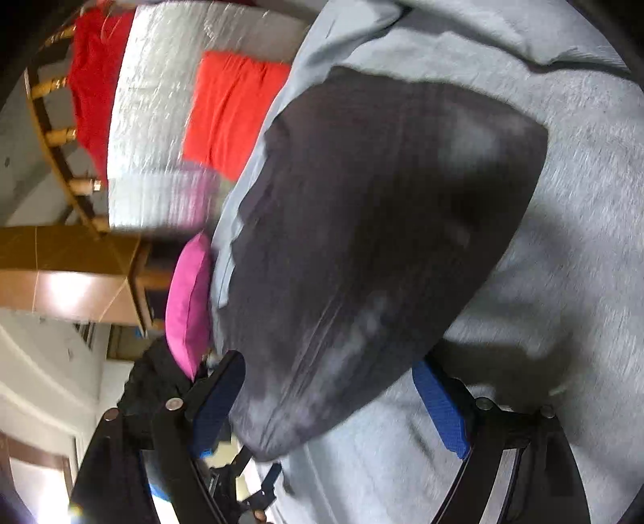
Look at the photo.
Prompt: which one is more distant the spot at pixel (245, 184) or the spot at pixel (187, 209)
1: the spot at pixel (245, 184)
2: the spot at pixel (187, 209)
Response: 2

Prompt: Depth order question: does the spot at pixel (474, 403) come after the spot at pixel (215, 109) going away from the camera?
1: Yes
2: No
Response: 2

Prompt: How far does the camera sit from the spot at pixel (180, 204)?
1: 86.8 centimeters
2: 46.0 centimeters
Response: 1

